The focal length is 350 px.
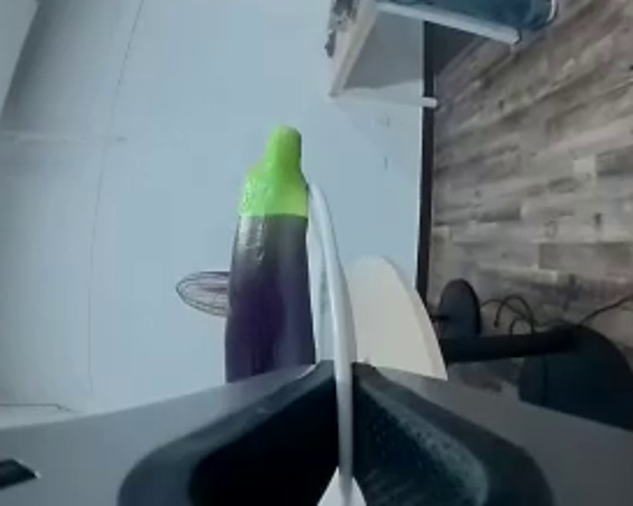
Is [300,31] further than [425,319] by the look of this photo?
Yes

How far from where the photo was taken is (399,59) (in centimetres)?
217.2

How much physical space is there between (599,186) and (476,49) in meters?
1.181

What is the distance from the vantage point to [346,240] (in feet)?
7.170

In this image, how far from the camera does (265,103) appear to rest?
2.097m

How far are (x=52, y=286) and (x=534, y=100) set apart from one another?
2842mm

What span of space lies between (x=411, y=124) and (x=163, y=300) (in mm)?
1964

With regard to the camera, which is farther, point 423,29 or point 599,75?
point 423,29

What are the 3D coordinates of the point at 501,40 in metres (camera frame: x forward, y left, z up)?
(1.400, -0.925, 1.039)

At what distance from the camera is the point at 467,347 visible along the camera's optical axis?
1007 millimetres

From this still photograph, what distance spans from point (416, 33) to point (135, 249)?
2.428 meters

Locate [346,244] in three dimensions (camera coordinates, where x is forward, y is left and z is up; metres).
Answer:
(2.186, -0.187, 0.048)

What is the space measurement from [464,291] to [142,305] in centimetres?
185.2

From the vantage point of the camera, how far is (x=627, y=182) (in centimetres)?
82.5

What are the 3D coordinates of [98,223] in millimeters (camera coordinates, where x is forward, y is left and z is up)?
(2010, 1352, 144)

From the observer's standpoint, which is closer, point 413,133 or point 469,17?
point 469,17

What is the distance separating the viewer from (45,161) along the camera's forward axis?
1.944 m

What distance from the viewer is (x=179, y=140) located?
2.046 metres

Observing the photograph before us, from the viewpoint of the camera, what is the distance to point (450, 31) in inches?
75.45

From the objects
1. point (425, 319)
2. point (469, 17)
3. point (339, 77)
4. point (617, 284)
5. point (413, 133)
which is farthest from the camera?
point (413, 133)

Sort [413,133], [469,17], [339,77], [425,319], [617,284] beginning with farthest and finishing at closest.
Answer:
[413,133]
[339,77]
[469,17]
[617,284]
[425,319]

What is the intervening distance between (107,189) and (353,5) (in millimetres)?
1773

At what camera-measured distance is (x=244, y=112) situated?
2.084m
